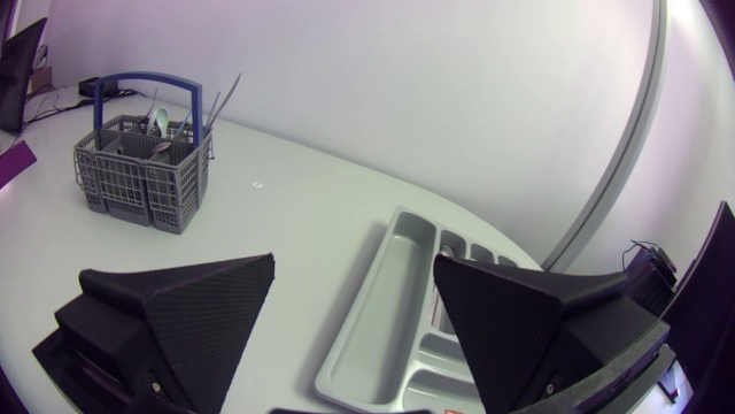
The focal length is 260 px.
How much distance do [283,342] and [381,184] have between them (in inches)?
19.05

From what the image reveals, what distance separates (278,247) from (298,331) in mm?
144

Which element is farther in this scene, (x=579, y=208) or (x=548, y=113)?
(x=579, y=208)

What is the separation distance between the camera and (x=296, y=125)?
28.43 inches

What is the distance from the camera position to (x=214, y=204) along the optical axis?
40.8 centimetres

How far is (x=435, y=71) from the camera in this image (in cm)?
60.2

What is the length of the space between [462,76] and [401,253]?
1.569ft

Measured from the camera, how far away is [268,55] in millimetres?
632

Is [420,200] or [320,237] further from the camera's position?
[420,200]

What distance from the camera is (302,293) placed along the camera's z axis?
32.5 centimetres

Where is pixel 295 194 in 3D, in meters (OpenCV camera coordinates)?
(-0.122, 0.002, 0.512)

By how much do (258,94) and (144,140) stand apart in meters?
0.45

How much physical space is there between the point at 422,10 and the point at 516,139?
1.453 ft

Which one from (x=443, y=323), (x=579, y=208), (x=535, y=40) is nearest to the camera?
(x=443, y=323)

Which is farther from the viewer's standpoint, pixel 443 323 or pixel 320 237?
pixel 320 237

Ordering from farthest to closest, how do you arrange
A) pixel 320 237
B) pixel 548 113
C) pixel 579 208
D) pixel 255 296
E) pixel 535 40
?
1. pixel 579 208
2. pixel 548 113
3. pixel 535 40
4. pixel 320 237
5. pixel 255 296

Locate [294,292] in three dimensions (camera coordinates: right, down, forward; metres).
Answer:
(-0.083, 0.131, 0.322)

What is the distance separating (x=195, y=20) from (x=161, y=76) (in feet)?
1.88

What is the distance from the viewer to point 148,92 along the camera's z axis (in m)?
0.71

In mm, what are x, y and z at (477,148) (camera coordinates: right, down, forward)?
(342, -128, 682)

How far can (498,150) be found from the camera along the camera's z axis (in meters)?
0.67

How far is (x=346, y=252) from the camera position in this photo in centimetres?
42.2

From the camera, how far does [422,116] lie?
665 millimetres
